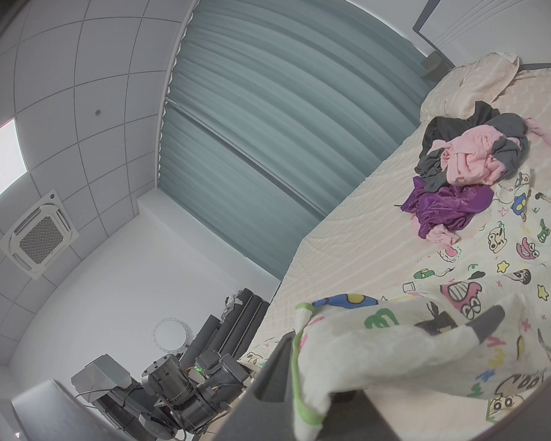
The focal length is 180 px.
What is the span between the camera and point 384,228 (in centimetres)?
60.7

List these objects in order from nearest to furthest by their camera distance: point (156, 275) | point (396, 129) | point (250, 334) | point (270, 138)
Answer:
point (396, 129)
point (270, 138)
point (250, 334)
point (156, 275)

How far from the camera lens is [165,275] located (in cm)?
258.7

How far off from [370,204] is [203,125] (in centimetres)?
205.0

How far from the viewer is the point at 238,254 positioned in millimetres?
2982

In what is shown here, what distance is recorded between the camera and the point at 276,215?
7.300 ft

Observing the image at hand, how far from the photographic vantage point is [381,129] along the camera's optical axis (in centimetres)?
127.1

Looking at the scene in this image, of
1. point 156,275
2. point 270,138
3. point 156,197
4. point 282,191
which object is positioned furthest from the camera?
point 156,197

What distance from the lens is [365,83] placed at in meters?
1.139

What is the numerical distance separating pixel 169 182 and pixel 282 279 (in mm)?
2508

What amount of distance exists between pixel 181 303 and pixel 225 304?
0.689 metres

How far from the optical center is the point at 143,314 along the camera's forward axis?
2.110 metres

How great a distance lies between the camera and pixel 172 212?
2.933 metres

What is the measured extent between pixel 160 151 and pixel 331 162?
2.578 m

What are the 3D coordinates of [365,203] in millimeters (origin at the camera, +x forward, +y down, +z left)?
(973, -104, -517)

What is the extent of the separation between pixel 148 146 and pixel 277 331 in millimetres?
2961

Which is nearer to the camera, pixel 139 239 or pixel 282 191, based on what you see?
pixel 282 191

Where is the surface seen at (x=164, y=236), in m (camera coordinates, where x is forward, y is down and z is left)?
(2.939, 0.237, 1.957)

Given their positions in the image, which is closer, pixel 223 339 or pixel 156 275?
pixel 223 339

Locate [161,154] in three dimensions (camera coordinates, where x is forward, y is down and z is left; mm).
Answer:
(2594, -1065, 1811)

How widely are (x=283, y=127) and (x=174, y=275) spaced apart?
2.619 m

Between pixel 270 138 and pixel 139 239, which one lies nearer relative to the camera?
pixel 270 138

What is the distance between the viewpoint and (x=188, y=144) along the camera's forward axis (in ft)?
7.369
